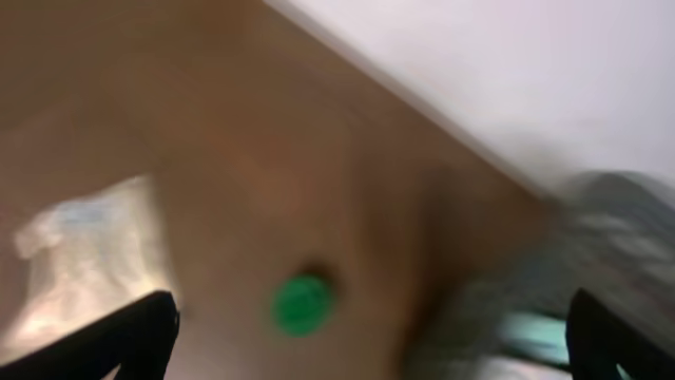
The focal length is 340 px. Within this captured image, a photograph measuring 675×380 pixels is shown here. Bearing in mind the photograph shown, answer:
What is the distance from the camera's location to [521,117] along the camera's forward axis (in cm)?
54.7

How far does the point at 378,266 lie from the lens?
490 millimetres

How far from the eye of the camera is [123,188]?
0.48 m

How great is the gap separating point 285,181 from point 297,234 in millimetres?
86

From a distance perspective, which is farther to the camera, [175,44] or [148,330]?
[175,44]

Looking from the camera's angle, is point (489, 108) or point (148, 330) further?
point (489, 108)

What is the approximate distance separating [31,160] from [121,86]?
165 mm

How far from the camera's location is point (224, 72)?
1.897 ft

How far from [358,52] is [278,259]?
405mm

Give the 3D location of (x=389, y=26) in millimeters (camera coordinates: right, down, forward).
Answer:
(86, -284, 593)

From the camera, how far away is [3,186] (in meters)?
0.46

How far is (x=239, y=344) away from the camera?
426 millimetres

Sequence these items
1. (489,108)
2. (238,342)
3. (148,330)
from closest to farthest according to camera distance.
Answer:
(148,330) < (238,342) < (489,108)

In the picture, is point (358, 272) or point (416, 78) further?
point (416, 78)

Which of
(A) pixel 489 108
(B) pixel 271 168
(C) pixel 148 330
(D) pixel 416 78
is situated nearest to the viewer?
(C) pixel 148 330

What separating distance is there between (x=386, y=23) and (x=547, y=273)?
0.46 m

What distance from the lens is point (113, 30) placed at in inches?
22.72

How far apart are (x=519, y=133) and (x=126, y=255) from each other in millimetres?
619

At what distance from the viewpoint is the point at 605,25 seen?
1.290 feet

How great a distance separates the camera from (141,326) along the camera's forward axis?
81mm

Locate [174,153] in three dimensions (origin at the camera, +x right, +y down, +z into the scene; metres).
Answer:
(-0.248, -0.055, 0.511)

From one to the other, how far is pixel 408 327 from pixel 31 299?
474 mm

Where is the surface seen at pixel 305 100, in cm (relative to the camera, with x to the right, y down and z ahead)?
(-5.9, -15.2, 58.0)
